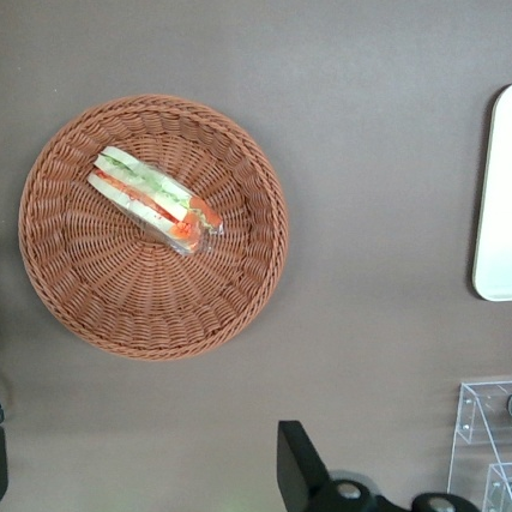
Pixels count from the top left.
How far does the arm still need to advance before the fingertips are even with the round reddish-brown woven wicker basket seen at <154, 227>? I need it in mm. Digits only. 305
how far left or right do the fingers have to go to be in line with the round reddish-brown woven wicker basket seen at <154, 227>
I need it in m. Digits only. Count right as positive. -0.038
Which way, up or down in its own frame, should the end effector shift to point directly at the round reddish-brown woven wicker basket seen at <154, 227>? up
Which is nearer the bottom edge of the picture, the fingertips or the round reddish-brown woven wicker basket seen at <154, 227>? the fingertips
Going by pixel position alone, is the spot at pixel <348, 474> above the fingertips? no
